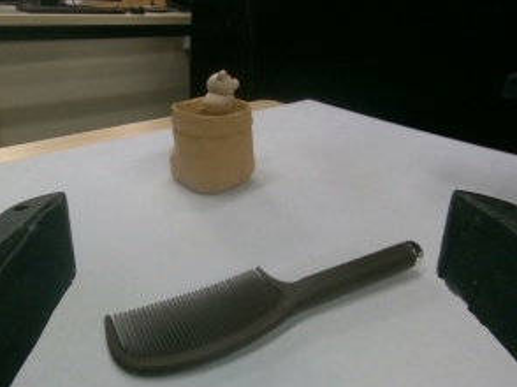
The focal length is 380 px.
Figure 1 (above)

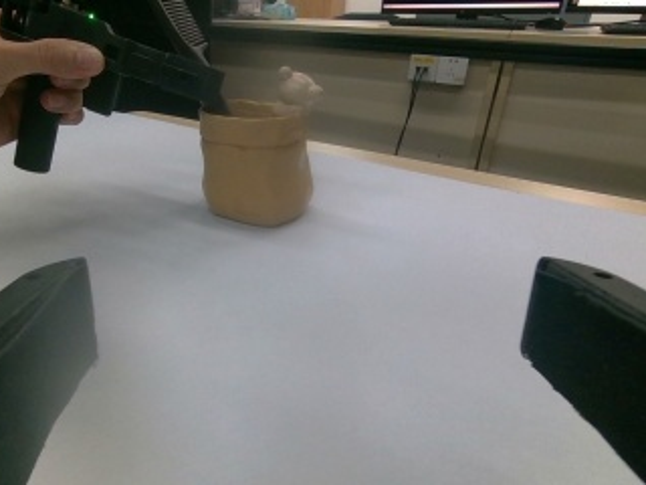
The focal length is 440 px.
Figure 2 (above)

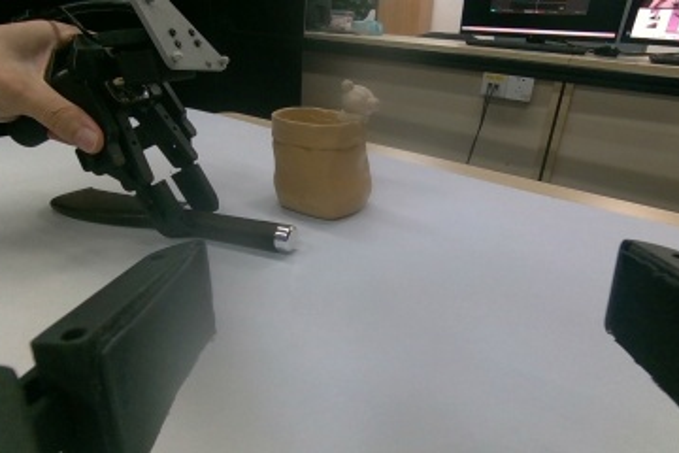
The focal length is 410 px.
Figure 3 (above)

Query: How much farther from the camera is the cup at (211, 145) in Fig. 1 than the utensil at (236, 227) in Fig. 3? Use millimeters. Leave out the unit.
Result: 51
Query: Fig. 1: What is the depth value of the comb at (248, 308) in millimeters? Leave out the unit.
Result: 225
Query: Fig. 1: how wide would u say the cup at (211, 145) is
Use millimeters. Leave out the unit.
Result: 75
